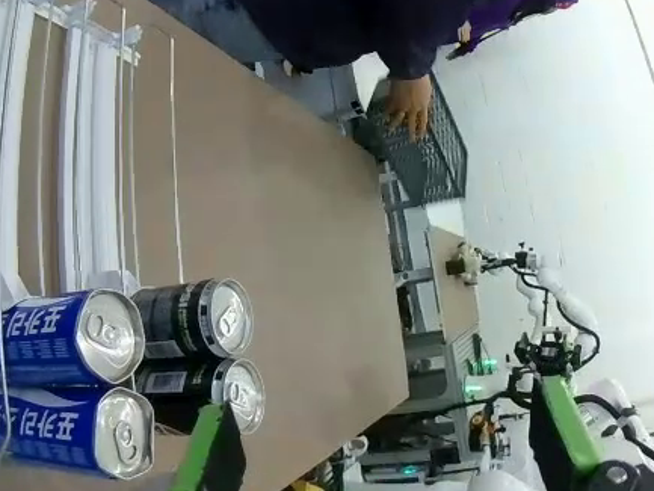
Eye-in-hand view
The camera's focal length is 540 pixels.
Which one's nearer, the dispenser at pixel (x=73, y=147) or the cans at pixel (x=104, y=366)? cans
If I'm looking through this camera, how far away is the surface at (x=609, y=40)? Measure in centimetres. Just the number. 508.8
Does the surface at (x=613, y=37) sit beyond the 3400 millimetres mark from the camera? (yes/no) Yes.
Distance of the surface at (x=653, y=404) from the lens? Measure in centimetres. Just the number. 481.9
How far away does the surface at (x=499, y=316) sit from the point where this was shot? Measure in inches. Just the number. 210.1
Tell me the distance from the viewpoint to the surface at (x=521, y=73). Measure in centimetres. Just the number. 540.3
